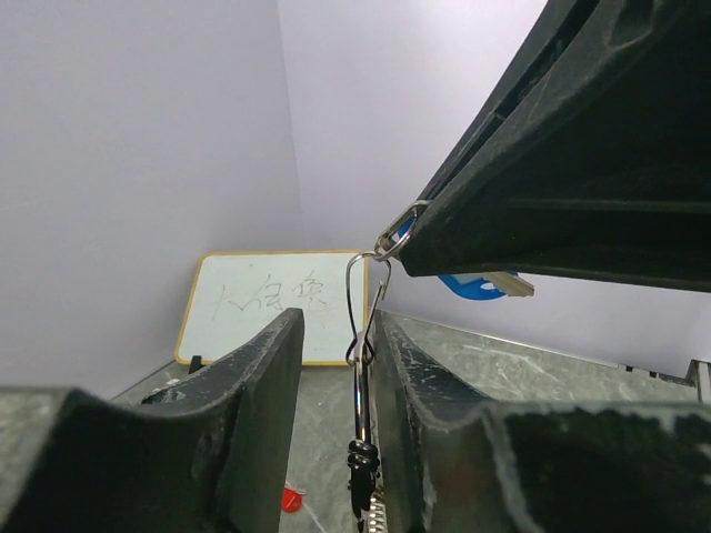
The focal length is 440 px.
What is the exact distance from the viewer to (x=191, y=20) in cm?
65.7

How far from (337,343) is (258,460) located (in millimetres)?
578

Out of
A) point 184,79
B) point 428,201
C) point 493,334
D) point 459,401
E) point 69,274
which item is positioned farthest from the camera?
point 493,334

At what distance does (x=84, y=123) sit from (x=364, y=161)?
0.443 meters

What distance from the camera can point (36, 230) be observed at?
54.7cm

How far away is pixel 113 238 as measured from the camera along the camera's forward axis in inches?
24.80

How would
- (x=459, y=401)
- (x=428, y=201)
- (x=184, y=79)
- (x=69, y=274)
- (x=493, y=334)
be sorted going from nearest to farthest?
(x=459, y=401) < (x=428, y=201) < (x=69, y=274) < (x=184, y=79) < (x=493, y=334)

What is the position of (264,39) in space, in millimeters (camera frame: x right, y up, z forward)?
(-160, 412, 773)

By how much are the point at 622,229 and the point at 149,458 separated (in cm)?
10.5

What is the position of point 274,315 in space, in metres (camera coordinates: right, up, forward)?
(-0.128, -0.075, 0.701)

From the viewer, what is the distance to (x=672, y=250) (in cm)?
9.8

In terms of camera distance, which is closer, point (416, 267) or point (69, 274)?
point (416, 267)

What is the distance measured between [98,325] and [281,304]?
271 mm

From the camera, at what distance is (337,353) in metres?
0.657

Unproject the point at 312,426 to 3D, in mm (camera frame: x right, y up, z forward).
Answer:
(-54, -204, 563)

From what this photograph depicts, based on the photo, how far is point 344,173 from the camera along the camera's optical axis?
83.7 cm

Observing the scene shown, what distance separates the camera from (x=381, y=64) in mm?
717

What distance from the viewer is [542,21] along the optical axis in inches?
3.59

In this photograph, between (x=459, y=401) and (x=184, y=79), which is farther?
(x=184, y=79)

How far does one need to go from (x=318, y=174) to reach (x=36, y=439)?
0.865m

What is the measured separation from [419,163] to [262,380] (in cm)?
69.5

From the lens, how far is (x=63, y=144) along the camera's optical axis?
21.77 inches

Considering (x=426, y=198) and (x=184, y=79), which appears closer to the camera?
(x=426, y=198)
